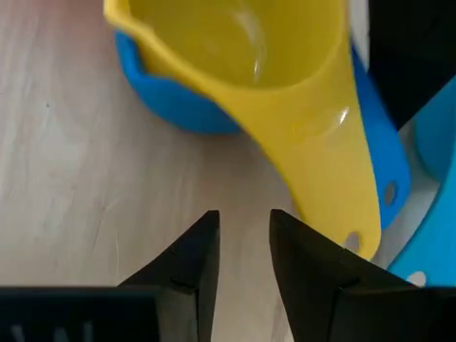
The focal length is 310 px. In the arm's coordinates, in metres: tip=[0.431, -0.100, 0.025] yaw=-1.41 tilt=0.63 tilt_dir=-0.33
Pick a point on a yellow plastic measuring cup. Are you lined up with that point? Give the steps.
Yellow plastic measuring cup: at (263, 66)
Where the gripper would land if it went straight down: (222, 228)
Offset right in the image ≈ 0.007 m
Offset up in the image ≈ 0.062 m
Image right, in the arm's axes = (cos(yaw), sin(yaw)) = (cos(-1.41), sin(-1.41)) = (0.160, -0.987)
Image up, in the arm's axes = (-sin(yaw), cos(yaw)) = (0.987, 0.160)
Move = offset right * image right + offset up * image up = 0.007 * (0.160, -0.987) + 0.062 * (0.987, 0.160) = (0.062, 0.003) m
New position = tip + move = (0.431, -0.100) + (0.062, 0.003) = (0.493, -0.097) m
Length of the move = sqrt(0.062^2 + 0.003^2) = 0.062 m
Lined up (within 0.02 m)? 0.062 >= 0.02, so no
